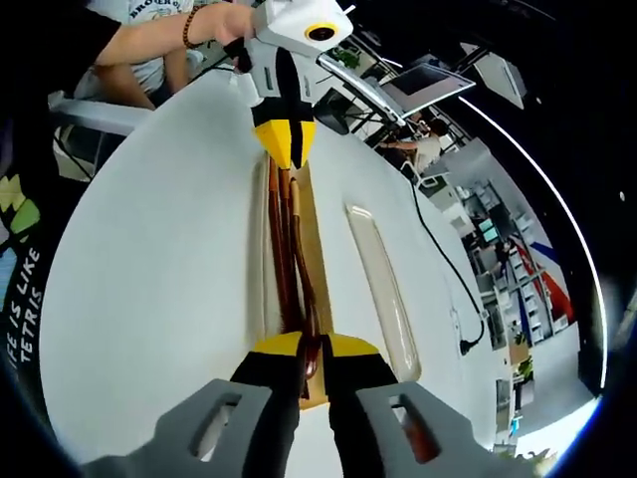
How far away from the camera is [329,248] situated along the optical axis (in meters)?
0.215

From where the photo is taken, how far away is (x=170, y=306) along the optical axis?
0.099 meters

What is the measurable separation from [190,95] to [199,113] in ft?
0.165

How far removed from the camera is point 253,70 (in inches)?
5.08

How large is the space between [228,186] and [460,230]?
389.7cm

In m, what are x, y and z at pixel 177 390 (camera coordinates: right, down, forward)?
(-0.077, 0.085, 0.075)

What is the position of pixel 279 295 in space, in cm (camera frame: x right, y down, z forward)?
(-2.7, 4.3, 15.2)

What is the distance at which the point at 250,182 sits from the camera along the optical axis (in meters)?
0.190

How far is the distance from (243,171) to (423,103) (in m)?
0.471

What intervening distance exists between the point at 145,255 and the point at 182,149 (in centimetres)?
10.8

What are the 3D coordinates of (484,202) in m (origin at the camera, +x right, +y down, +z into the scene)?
(3.804, -0.810, 3.579)

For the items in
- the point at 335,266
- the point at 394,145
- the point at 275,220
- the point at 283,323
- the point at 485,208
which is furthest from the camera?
the point at 485,208

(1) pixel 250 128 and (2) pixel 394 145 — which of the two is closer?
(1) pixel 250 128

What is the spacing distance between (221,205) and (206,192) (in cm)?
1.7

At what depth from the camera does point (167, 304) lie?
3.87 inches

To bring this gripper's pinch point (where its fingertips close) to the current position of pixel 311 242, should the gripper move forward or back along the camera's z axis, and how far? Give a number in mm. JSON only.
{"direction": "forward", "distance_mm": 50}

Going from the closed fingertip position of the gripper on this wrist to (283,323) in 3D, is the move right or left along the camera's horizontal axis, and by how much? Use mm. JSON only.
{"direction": "left", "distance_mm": 35}

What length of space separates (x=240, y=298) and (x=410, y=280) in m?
0.262

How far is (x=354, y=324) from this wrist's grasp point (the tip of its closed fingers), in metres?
0.068

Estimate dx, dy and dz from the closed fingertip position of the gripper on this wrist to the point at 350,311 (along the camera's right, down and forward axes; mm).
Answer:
(22, 14, 63)

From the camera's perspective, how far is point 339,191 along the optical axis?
289 millimetres

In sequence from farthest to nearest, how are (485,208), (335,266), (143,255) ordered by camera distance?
1. (485,208)
2. (335,266)
3. (143,255)

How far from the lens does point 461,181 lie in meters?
3.967

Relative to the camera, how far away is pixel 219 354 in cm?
10.4

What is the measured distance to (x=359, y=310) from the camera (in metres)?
0.198

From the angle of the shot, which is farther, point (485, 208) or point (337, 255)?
point (485, 208)
